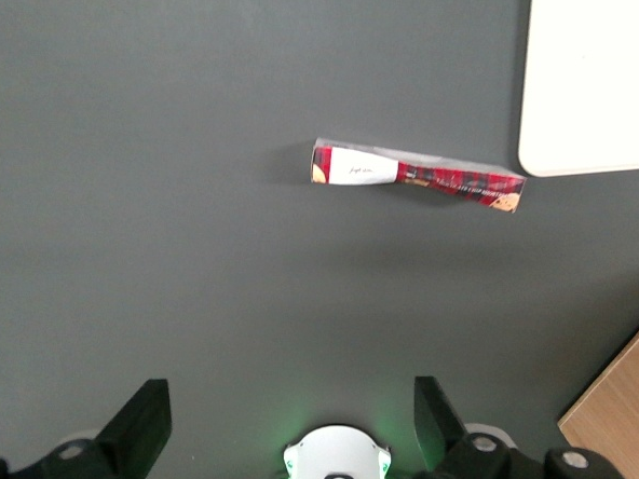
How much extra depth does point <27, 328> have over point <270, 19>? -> 16.5 centimetres.
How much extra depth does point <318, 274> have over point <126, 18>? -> 11.7 centimetres.
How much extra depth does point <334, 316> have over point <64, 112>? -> 10.5 centimetres.
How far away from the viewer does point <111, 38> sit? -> 48.8 centimetres.
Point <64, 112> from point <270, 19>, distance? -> 28.0 centimetres.
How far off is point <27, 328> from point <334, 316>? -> 47.6 centimetres.
